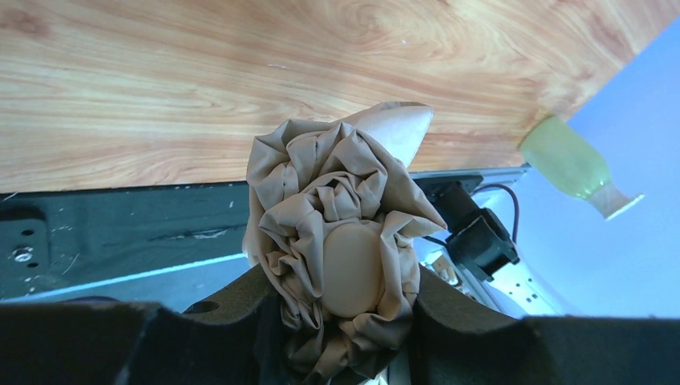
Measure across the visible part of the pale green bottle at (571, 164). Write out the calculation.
Physical size ≈ 18.5 cm
Edge pixels: (532, 129), (623, 211)
Size in the image = √((623 - 532)² + (211 - 129)²) = 122 px
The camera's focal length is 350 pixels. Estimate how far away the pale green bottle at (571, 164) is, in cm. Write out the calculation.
Depth = focal length × physical size / size in the image = 350 × 18.5 / 122 = 53.1 cm
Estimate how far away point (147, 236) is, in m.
0.30
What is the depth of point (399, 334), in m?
0.09
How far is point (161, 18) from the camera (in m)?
0.18
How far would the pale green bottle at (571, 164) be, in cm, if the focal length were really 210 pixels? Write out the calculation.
Depth = focal length × physical size / size in the image = 210 × 18.5 / 122 = 31.8 cm
